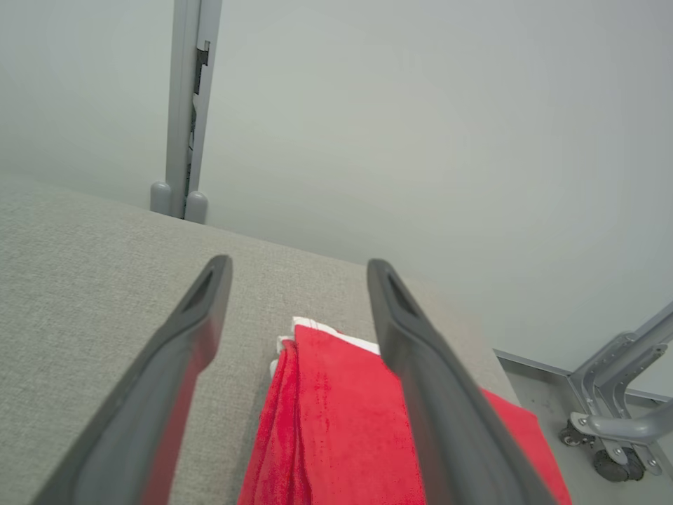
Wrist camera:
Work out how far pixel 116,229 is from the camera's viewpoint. 31.9 centimeters
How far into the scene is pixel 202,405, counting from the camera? 21.3 centimeters
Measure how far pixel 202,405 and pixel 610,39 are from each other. 67.8 centimeters
